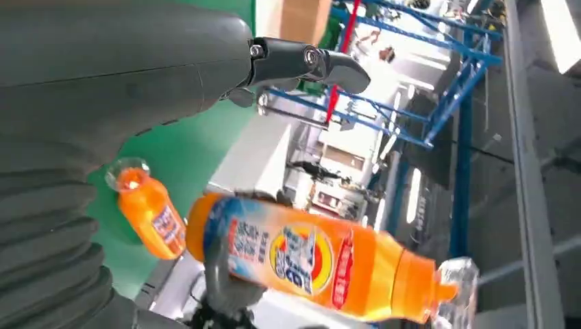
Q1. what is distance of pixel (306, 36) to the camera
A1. 947 millimeters.

